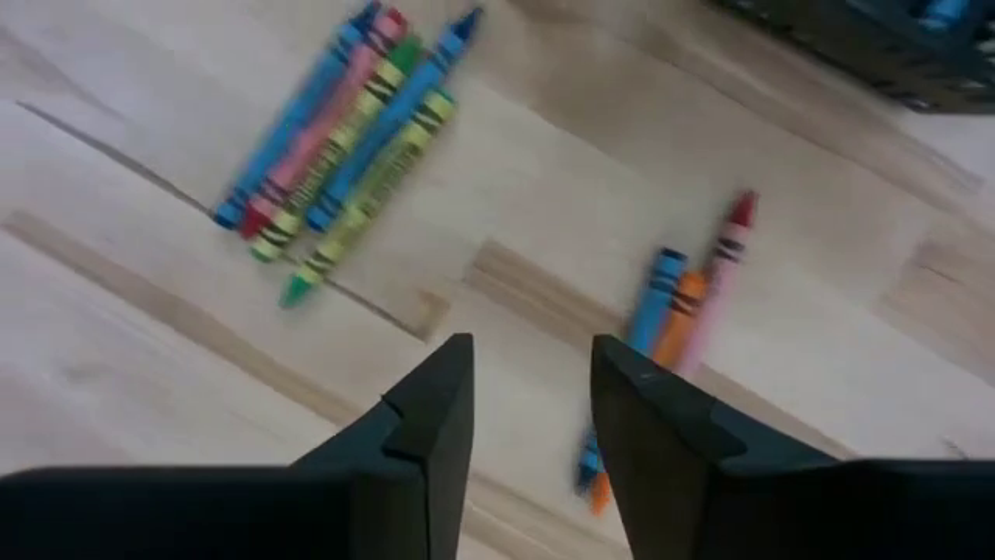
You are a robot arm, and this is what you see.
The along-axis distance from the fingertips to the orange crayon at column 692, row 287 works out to 0.059 meters.
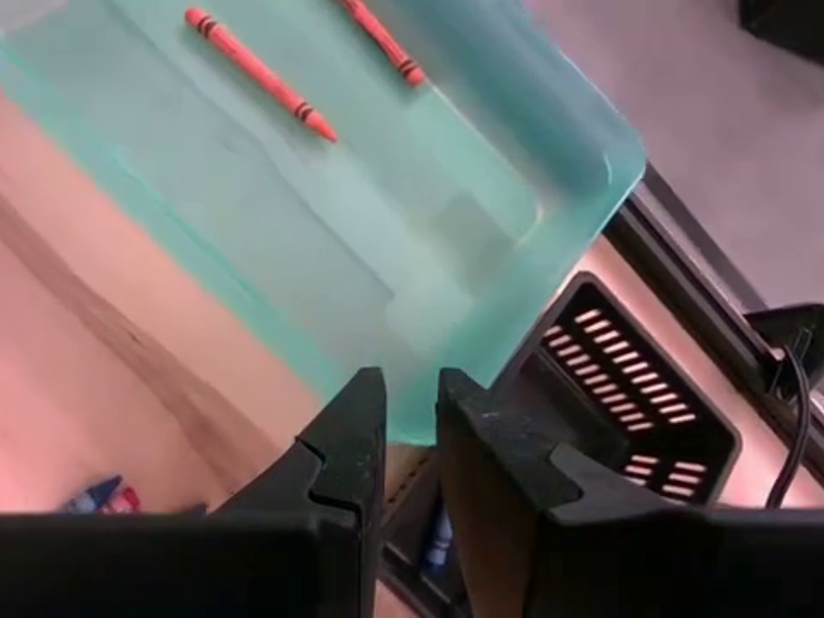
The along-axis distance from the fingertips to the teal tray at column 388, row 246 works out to 0.174 meters.
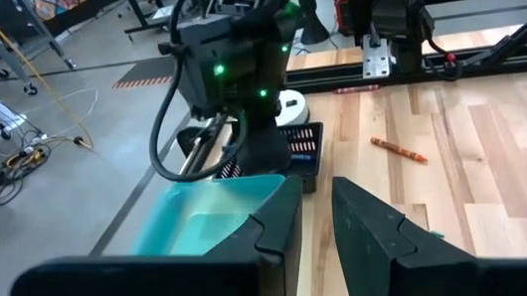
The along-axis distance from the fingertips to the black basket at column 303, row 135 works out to 0.388 meters.
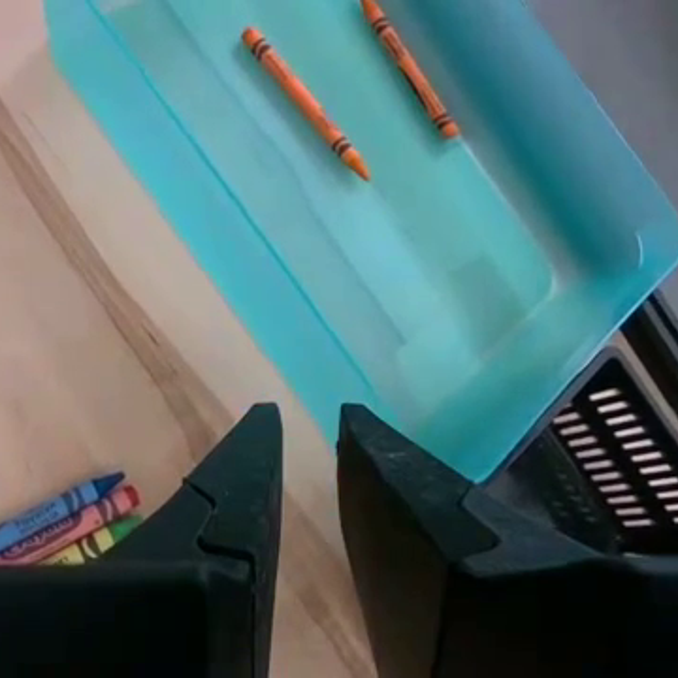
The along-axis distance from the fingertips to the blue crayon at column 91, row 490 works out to 0.091 meters.
